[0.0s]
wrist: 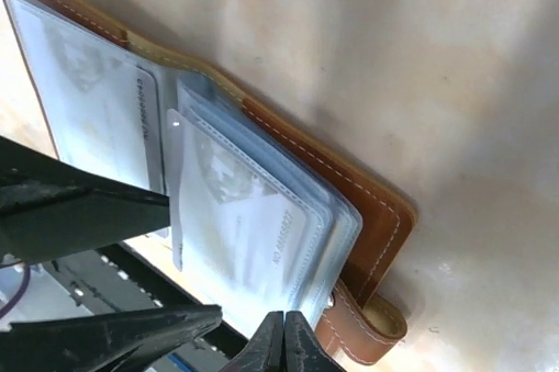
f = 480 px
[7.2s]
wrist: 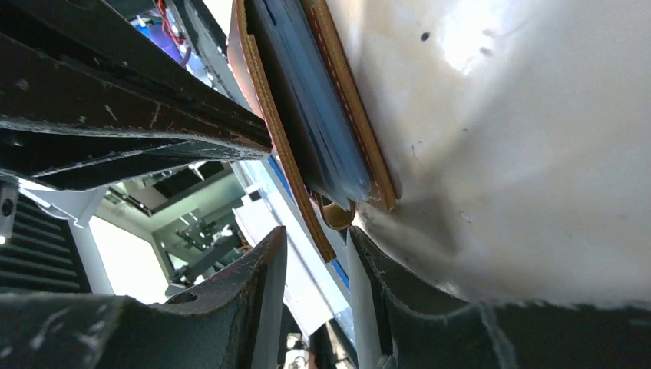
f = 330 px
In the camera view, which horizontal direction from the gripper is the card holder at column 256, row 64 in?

left

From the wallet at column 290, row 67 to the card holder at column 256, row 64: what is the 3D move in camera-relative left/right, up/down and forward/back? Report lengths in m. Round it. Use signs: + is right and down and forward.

[-0.01, +0.00, +0.01]

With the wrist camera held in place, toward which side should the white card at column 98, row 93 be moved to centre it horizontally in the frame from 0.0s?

right

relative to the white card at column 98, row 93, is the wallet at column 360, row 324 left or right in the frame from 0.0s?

right

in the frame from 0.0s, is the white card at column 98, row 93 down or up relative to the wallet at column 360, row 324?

up

